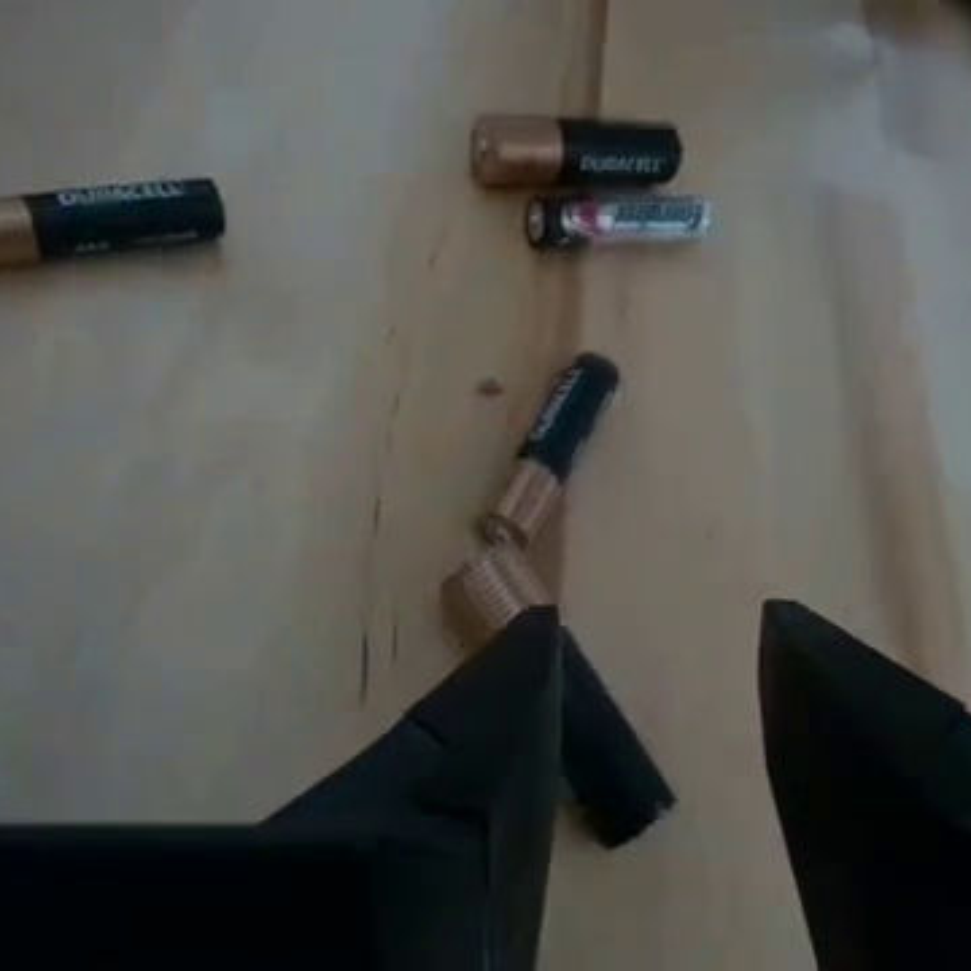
gripper tip distance to the black-and-copper Duracell battery @ (20, 230) (centimeters):
12
